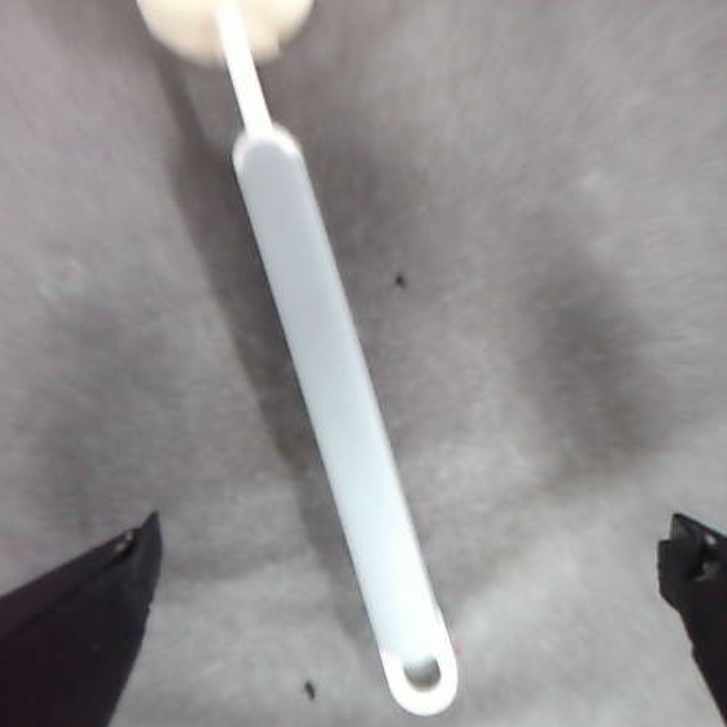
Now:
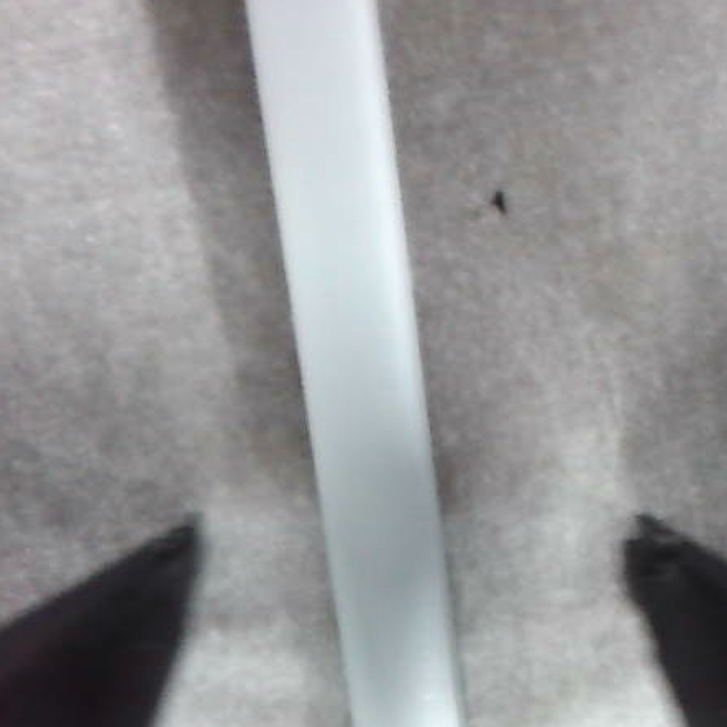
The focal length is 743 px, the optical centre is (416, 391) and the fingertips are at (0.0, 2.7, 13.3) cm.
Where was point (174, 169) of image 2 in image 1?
[206, 291]
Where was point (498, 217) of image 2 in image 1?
[400, 289]
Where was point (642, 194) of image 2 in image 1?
[481, 265]
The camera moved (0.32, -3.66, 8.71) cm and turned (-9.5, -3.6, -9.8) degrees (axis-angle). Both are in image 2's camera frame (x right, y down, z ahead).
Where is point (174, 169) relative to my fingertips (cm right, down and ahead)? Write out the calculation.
Same point in image 1: (206, 291)
Lens distortion: small
Corrected for the turn = (206, 291) rotated by (9.5, 3.6, 9.8) degrees = (279, 133)
Parallax in x = 279 - 174 = 105 px
Pixels from centre = 279 - 416 = -137 px
Depth = (focal length * move right - pixels from centre * move ahead) / parallax = (743 * 0.32 - (-137) * 8.71) / 105 = (237.76 - (-1193.27)) / 105 = 1431.03 / 105 = 13.6 cm
Right of the camera = (x - centre x) * depth / focal length = (174 - 416) * 13.6 / 743 = -4.4 cm
Down from the camera = (y - centre y) * depth / focal length = (169 - 391) * 13.6 / 743 = -4.1 cm
From the fingertips = (right, down, depth) - fingertips = (-4.4, -4.1, 13.6) - (0.0, 2.7, 13.3) = (-4.4, -6.8, 0.3) cm
Between the fingers? no
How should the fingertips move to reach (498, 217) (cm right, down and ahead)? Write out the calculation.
Same point in image 1: (400, 289)
Lens distortion: small
Corrected for the turn = (400, 289) rotated by (9.5, 3.6, 9.8) degrees = (476, 162)
Parallax in y = 162 - 217 = -55 px
Pixels from centre = 162 - 391 = -229 px
Depth = (focal length * move down - pixels from centre * move ahead) / parallax = (743 * (-3.66) - (-229) * 8.71) / (-55) = (-2719.38 - (-1994.59)) / (-55) = -724.79 / (-55) = 13.2 cm
Right of the camera = (x - centre x) * depth / focal length = (498 - 416) * 13.2 / 743 = 1.5 cm
Down from the camera = (y - centre y) * depth / focal length = (217 - 391) * 13.2 / 743 = -3.1 cm
From the fingertips = (right, down, depth) - fingertips = (1.5, -3.1, 13.2) - (0.0, 2.7, 13.3) = (1.5, -5.8, -0.1) cm
Between the fingers? no
